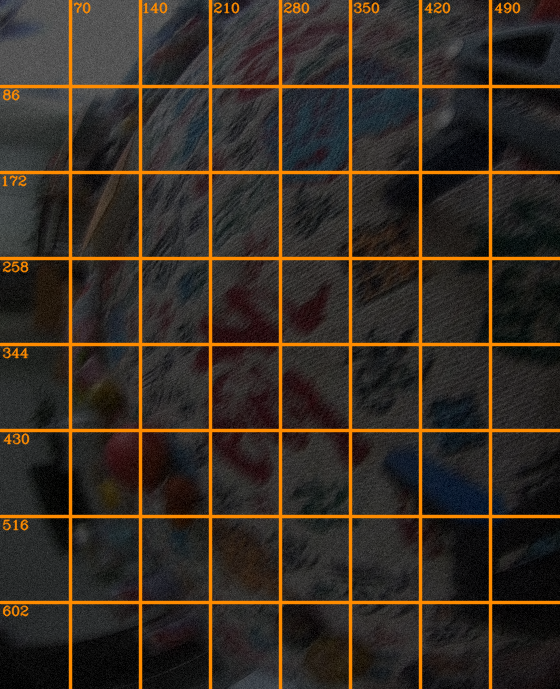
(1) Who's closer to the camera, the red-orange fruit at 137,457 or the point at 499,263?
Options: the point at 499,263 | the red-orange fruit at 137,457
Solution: the point at 499,263
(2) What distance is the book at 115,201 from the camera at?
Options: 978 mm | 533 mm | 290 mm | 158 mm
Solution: 290 mm
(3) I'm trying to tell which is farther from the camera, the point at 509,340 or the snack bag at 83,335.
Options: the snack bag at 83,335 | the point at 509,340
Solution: the snack bag at 83,335
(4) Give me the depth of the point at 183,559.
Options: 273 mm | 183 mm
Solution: 273 mm
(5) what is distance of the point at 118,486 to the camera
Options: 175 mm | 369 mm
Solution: 369 mm
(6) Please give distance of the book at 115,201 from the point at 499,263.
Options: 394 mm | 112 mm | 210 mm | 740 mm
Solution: 394 mm
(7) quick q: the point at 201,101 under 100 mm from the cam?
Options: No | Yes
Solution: No
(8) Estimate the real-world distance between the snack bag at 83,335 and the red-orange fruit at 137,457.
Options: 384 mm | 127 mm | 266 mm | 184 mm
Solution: 266 mm
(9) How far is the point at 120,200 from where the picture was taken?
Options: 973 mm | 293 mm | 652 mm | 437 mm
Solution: 293 mm
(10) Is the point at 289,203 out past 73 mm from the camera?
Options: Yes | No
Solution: Yes
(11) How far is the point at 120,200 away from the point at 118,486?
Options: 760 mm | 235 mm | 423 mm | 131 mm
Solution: 423 mm
